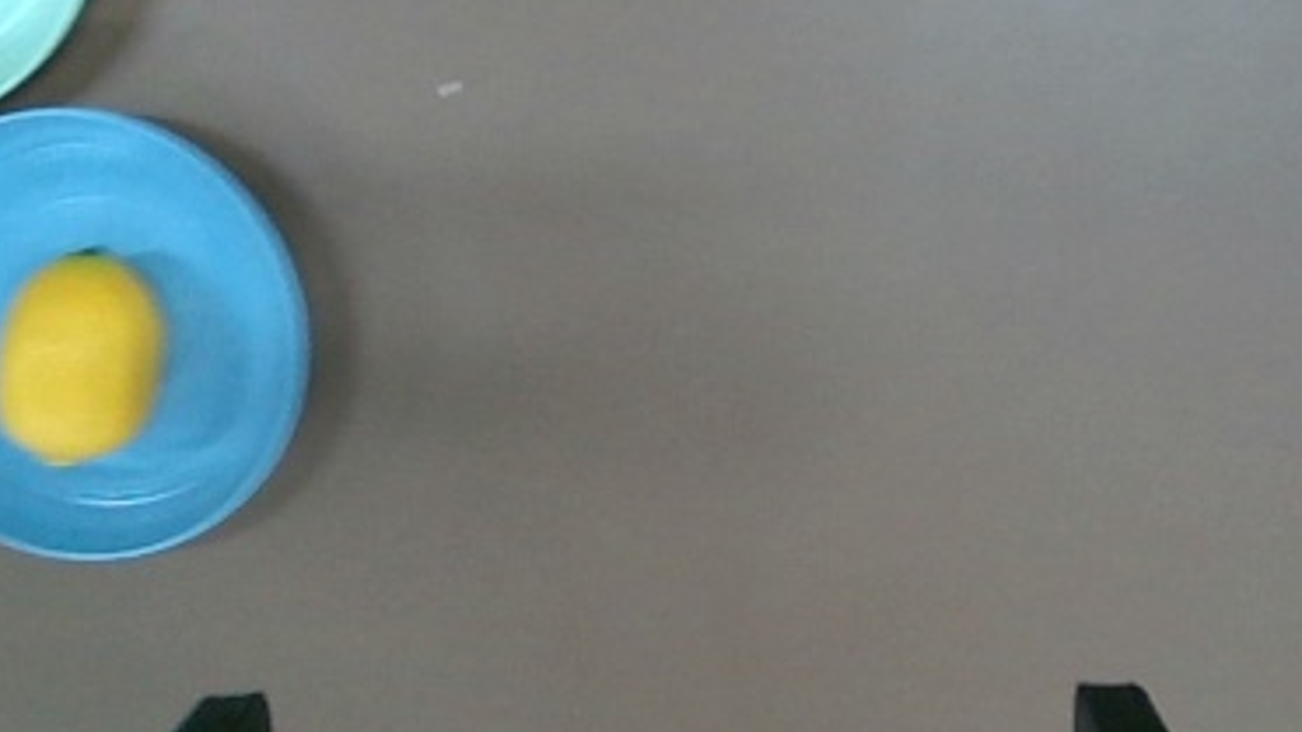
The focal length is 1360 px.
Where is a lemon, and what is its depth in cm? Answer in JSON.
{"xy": [82, 327], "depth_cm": 54.3}
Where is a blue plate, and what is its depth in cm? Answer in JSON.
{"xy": [36, 187], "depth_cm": 58.2}
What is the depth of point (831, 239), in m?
0.591
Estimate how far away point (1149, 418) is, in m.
0.599
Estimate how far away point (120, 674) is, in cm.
63.0
